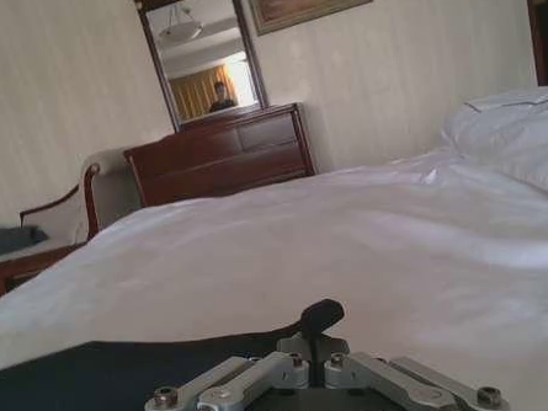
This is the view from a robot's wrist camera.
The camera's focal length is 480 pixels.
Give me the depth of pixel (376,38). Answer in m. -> 3.27 m
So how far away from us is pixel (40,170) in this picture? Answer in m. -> 3.76 m
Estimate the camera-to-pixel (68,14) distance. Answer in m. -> 3.50 m
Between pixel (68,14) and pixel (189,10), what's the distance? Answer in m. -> 0.89 m
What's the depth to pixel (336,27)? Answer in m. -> 3.29 m
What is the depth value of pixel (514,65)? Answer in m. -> 3.18 m
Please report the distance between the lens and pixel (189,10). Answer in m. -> 3.34 m
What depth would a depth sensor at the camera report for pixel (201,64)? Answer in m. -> 3.41 m
